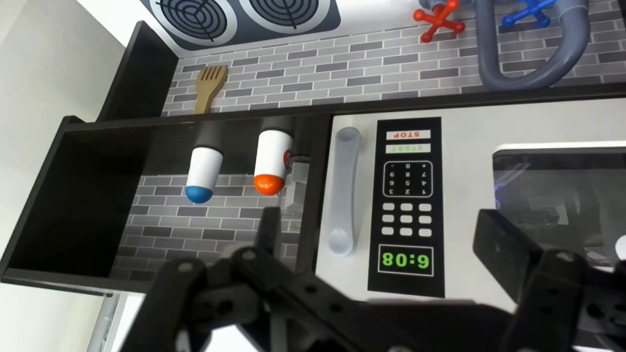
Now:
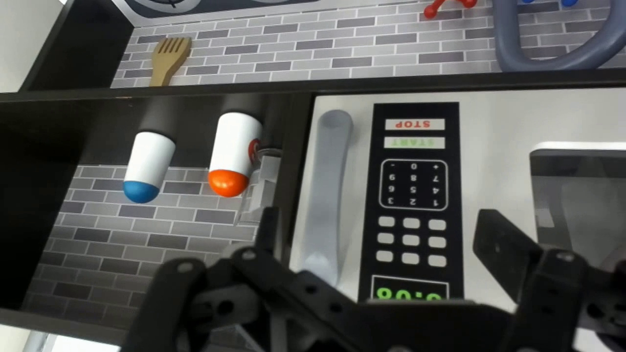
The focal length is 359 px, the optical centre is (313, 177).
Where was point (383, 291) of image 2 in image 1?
[387, 255]
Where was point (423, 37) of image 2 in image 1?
[423, 56]
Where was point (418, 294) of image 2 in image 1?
[412, 256]
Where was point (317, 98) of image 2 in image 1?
[334, 117]
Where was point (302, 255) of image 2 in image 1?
[328, 231]
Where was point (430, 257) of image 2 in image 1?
[420, 230]
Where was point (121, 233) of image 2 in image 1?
[180, 229]
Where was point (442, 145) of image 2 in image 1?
[428, 150]
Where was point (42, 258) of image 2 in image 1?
[119, 251]
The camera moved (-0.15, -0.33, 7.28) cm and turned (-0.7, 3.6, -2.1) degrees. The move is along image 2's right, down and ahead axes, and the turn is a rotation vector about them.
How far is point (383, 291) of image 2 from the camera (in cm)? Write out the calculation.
Same point in image 1: (387, 255)
Lens distortion: small
Corrected for the turn = (387, 255) rotated by (0.7, -3.6, 2.1) degrees = (361, 252)
Shift in y = 252 − 291 = -39 px
Pixels from centre = 252 − 177 = 75 px
Depth = (focal length × move down − pixels from centre × move ahead) ÷ shift = (359 × (-0.33) − 75 × 7.28) ÷ (-39) = (-118.47 − 546) ÷ (-39) = -664.47 ÷ (-39) = 17.0 cm
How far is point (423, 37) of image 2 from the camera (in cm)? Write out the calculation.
Same point in image 1: (423, 56)
Lens distortion: small
Corrected for the turn = (423, 56) rotated by (0.7, -3.6, 2.1) degrees = (404, 57)
Shift in y = 57 − 37 = 20 px
Pixels from centre = 57 − 177 = -120 px
Depth = (focal length × move down − pixels from centre × move ahead) ÷ shift = (359 × (-0.33) − (-120) × 7.28) ÷ 20 = (-118.47 − (-873.6)) ÷ 20 = 755.13 ÷ 20 = 37.8 cm
